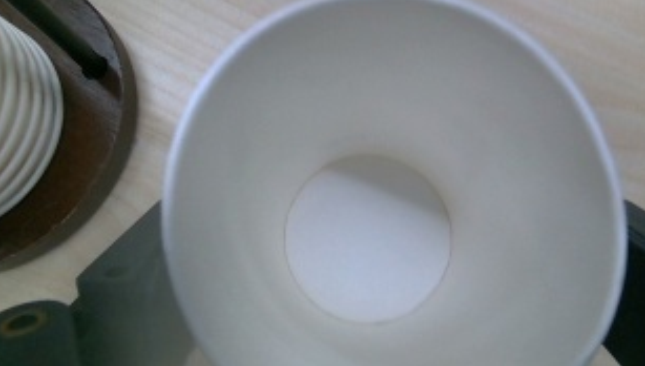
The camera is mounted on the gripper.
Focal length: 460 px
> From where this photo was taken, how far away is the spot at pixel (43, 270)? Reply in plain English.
About 6.0 inches.
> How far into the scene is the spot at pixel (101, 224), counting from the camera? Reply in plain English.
Estimated at 6.0 inches.
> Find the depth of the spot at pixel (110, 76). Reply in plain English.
Looks like 6.0 inches.
